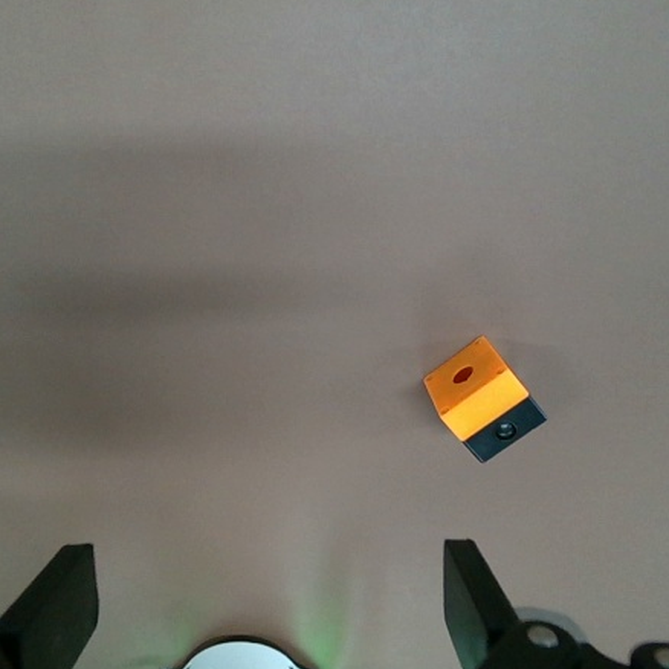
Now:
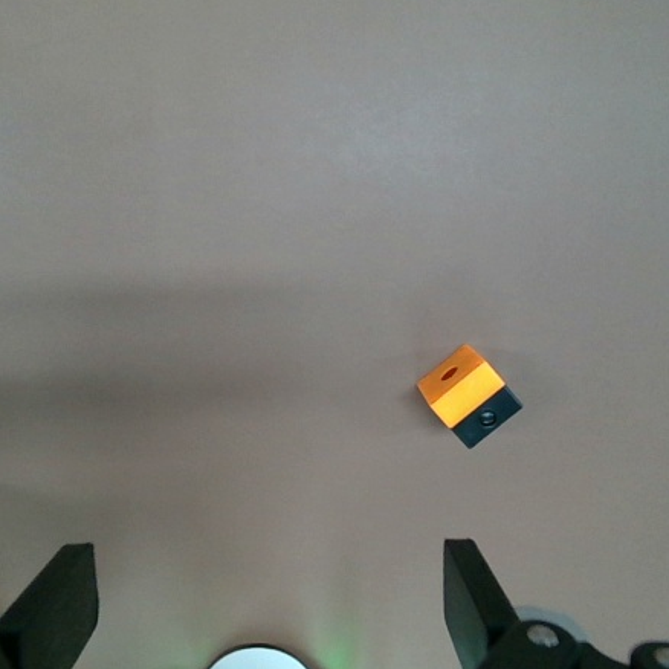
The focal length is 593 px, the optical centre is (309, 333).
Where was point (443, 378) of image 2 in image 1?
[455, 379]
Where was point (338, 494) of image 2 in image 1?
[329, 493]
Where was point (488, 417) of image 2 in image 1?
[505, 430]
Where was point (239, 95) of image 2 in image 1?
[214, 25]
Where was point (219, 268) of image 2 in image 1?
[192, 245]
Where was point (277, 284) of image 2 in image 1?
[262, 265]
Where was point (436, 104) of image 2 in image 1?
[467, 44]
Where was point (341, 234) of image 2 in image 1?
[341, 207]
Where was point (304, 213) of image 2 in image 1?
[297, 180]
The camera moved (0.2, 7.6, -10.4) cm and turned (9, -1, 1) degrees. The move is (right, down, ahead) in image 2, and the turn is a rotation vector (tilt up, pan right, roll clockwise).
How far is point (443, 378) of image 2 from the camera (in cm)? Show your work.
Match in image 1: (455, 379)
Lens distortion: small
Corrected for the turn = (455, 379) rotated by (-9, 1, -1) degrees = (471, 472)
Disparity in y = 472 - 378 = 94 px
Pixels from centre = 472 - 333 = 139 px
Depth = (focal length * move down - pixels from centre * move ahead) / disparity = (593 * 7.6 - 139 * (-10.4)) / 94 = (4506.8 - (-1445.6)) / 94 = 5952.4 / 94 = 63.3 cm
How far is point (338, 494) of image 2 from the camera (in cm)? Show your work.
Match in image 1: (329, 493)
Lens distortion: small
Corrected for the turn = (329, 493) rotated by (-9, 1, -1) degrees = (345, 598)
Disparity in y = 598 - 494 = 104 px
Pixels from centre = 598 - 333 = 265 px
Depth = (focal length * move down - pixels from centre * move ahead) / disparity = (593 * 7.6 - 265 * (-10.4)) / 104 = (4506.8 - (-2756)) / 104 = 7262.8 / 104 = 69.8 cm
